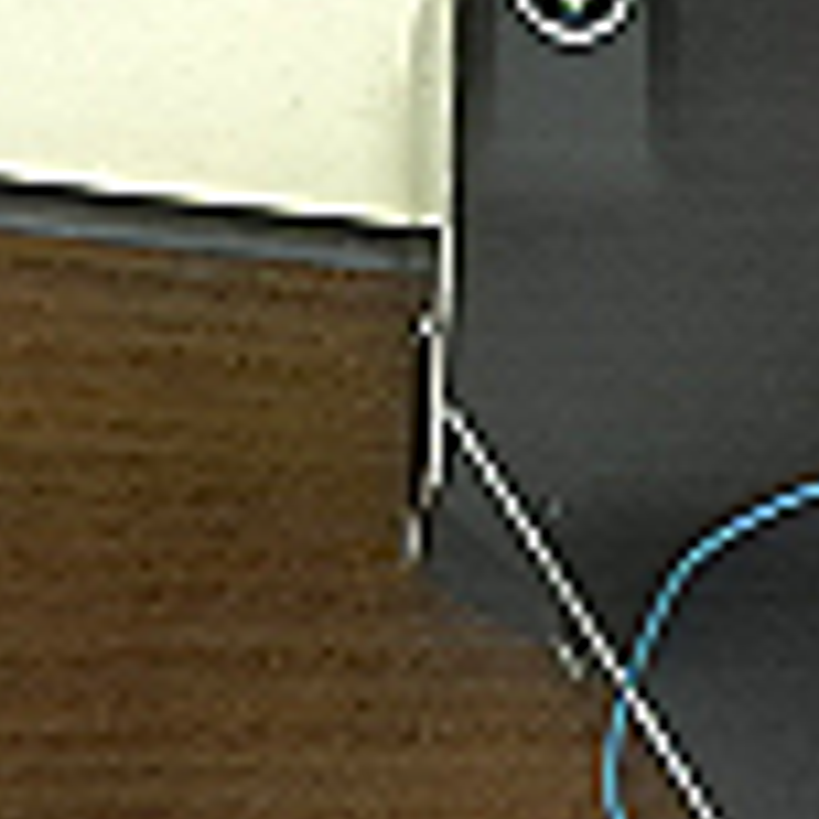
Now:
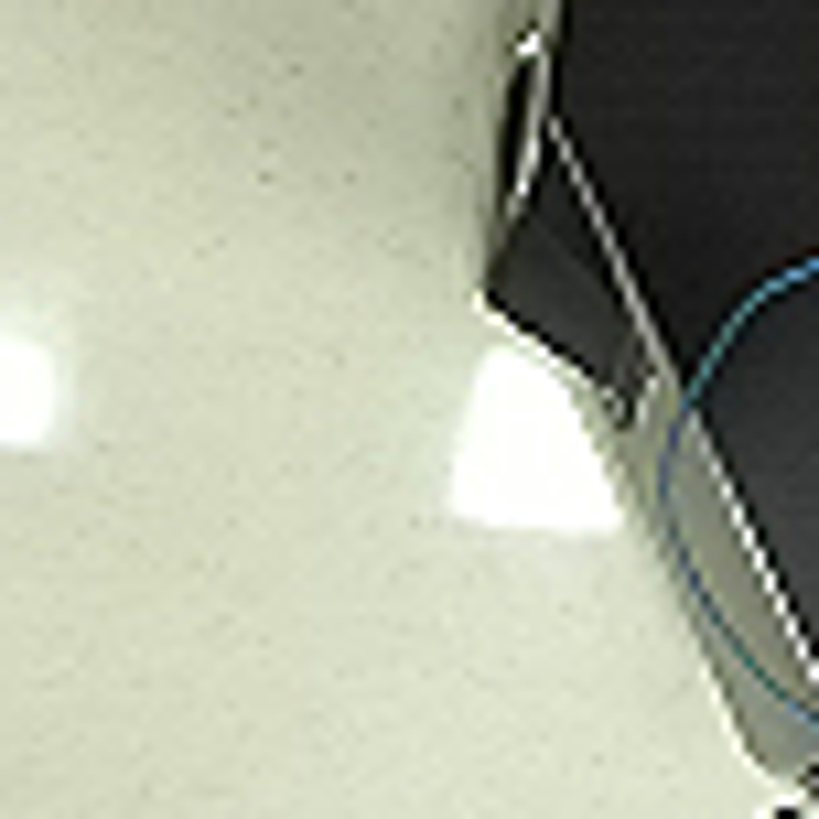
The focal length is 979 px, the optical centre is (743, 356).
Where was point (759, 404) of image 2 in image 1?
[710, 689]
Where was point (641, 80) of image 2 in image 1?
[544, 366]
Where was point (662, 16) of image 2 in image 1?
[559, 296]
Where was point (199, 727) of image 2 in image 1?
out of view
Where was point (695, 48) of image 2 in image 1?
[596, 323]
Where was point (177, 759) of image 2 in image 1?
out of view
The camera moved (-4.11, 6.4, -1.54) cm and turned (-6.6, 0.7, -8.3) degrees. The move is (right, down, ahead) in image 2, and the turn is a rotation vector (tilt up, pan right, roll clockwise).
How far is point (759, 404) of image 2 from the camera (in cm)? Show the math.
In image 1: (710, 689)
Lens distortion: small
With the camera's turn undone = (710, 689) rotated by (6.6, -0.7, 8.3) degrees = (661, 559)
Shift in y = 559 - 404 = 155 px
Pixels from centre = 559 - 356 = 203 px
Depth = (focal length * move down - pixels from centre * move ahead) / shift = (979 * 6.4 - 203 * (-1.54)) / 155 = (6265.6 - (-312.62)) / 155 = 6578.22 / 155 = 42.4 cm
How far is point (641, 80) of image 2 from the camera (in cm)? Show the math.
In image 1: (544, 366)
Lens distortion: small
With the camera's turn undone = (544, 366) rotated by (6.6, -0.7, 8.3) degrees = (539, 223)
Shift in y = 223 - 80 = 143 px
Pixels from centre = 223 - 356 = -133 px
Depth = (focal length * move down - pixels from centre * move ahead) / shift = (979 * 6.4 - (-133) * (-1.54)) / 143 = (6265.6 - 204.82) / 143 = 6060.78 / 143 = 42.4 cm
